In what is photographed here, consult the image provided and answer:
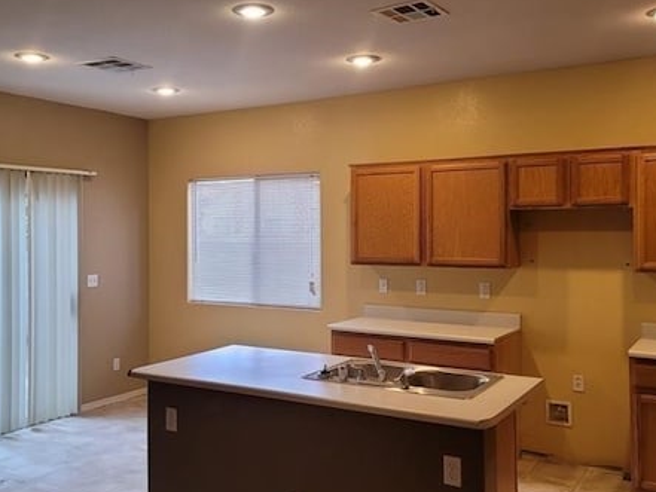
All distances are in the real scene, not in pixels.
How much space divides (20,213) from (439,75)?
3.29 m

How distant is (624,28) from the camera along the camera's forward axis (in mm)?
3595

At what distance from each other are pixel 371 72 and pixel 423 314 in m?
1.79

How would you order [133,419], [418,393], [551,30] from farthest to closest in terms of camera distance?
1. [133,419]
2. [551,30]
3. [418,393]

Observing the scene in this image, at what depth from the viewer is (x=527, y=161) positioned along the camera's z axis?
442 cm

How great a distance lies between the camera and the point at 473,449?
2.56 m

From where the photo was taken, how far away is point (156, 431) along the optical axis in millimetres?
3299

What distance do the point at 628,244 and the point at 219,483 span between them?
9.52ft

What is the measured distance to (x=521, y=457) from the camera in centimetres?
468

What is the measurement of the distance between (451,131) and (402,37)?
1.29 metres

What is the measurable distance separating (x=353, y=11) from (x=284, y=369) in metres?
1.76

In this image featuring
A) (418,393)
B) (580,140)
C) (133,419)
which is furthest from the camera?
(133,419)

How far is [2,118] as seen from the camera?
498cm

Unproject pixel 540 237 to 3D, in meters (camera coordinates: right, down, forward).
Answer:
(1.43, -0.06, 4.60)

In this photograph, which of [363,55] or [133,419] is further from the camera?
[133,419]

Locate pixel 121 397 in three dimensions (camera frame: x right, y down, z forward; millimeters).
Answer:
(-1889, 1384, 6094)

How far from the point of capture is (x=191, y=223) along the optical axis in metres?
6.21

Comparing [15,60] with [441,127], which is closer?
[15,60]

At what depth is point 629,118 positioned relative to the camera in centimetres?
428

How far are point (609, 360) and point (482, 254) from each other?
3.38 feet

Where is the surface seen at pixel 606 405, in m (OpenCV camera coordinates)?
(1.78, 1.02, 4.44)

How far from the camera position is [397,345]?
4.53 meters

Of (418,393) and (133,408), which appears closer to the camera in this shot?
(418,393)
